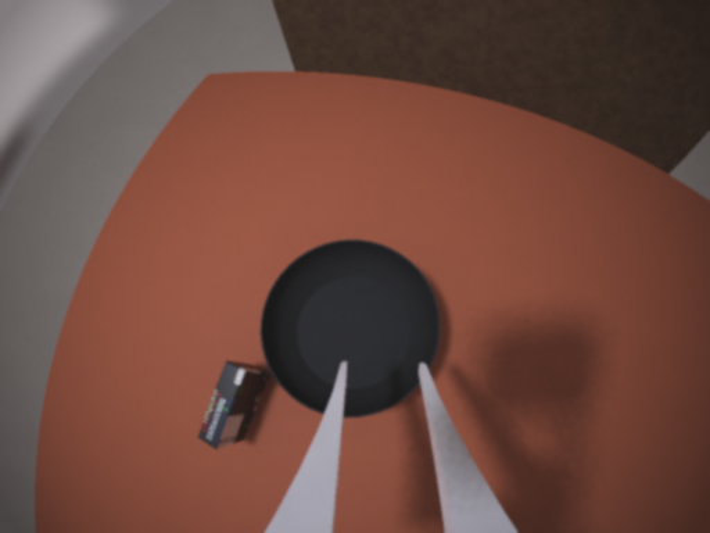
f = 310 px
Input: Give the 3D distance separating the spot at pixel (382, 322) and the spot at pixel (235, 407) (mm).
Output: About 99 mm
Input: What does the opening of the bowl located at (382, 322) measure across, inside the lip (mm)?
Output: About 97 mm
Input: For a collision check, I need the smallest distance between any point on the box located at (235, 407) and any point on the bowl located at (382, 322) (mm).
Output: About 11 mm
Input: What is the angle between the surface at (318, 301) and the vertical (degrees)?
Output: About 89 degrees
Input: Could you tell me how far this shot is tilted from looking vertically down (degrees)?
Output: About 21 degrees
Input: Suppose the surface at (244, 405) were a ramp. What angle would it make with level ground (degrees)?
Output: About 90 degrees
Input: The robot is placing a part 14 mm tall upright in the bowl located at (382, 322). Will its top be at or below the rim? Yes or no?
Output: Yes
